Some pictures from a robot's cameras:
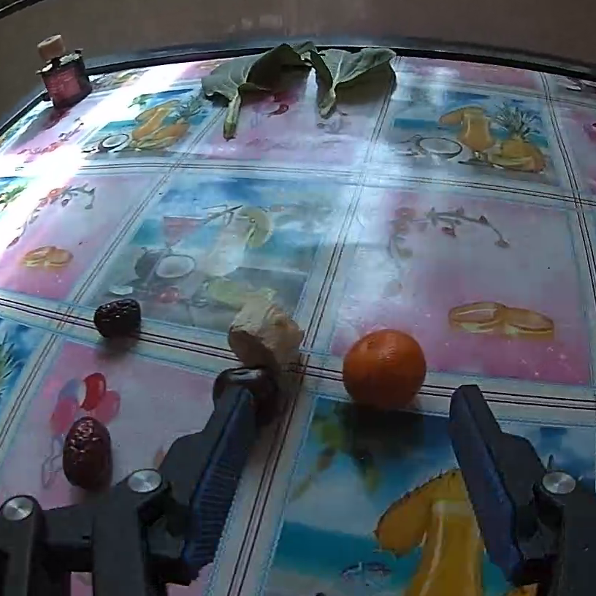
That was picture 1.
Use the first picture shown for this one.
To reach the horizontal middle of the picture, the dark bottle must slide right.
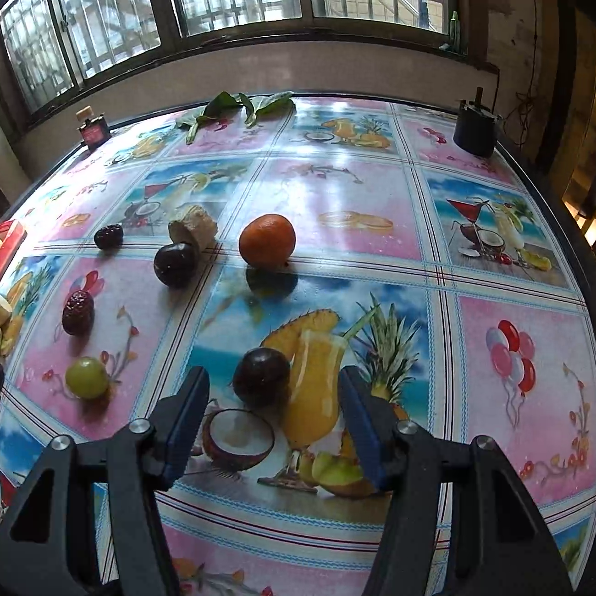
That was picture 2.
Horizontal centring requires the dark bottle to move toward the right.
